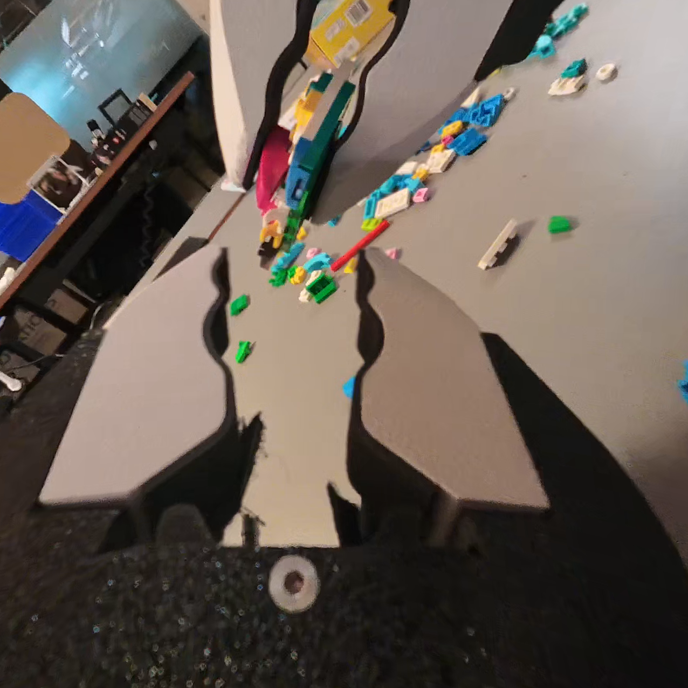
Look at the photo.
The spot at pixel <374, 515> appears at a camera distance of 6.8 in.
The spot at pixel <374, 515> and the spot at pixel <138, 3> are 175.2 in apart.
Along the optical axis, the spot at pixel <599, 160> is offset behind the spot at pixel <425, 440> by 4.8 in.
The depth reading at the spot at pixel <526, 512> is 2.7 in.
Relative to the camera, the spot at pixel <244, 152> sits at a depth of 4.3 in.
